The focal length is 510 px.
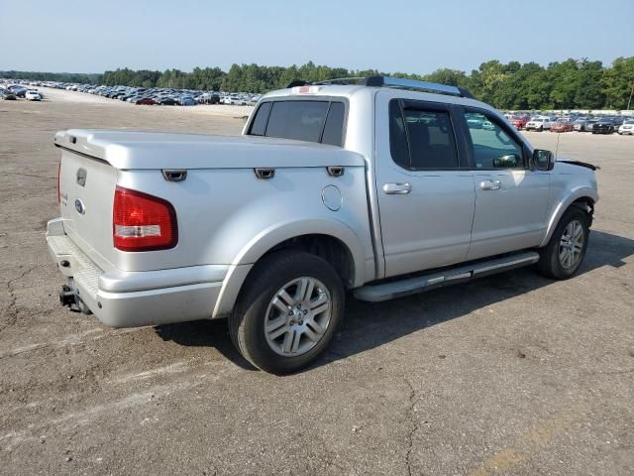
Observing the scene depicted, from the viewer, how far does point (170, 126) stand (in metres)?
30.9

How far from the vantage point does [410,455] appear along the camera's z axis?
266cm

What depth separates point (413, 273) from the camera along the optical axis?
4242 millimetres

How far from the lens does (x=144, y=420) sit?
2.86m

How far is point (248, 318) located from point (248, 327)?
58mm

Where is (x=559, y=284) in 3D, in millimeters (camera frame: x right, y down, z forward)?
(2584, 491, 5469)

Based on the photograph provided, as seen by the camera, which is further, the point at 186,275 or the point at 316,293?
the point at 316,293

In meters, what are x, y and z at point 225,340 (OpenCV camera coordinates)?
(-0.69, 0.77, 3.85)

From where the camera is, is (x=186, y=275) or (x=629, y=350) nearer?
(x=186, y=275)

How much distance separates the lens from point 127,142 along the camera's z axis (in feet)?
9.18

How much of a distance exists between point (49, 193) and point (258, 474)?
8.19 metres

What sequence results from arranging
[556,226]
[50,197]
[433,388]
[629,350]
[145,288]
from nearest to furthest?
[145,288] → [433,388] → [629,350] → [556,226] → [50,197]

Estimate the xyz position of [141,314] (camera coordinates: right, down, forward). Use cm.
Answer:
(-95, 42, 278)

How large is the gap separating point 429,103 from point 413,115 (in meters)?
0.24

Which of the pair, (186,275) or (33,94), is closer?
(186,275)

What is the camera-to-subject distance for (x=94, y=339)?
3.75 metres

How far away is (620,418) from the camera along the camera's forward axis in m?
3.04

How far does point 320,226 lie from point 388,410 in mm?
1186

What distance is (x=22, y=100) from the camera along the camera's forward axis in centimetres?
6538

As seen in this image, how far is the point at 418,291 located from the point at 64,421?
8.33 ft

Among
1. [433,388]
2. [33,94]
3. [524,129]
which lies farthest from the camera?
[33,94]

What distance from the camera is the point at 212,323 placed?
4098mm

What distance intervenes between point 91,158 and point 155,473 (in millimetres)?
1800
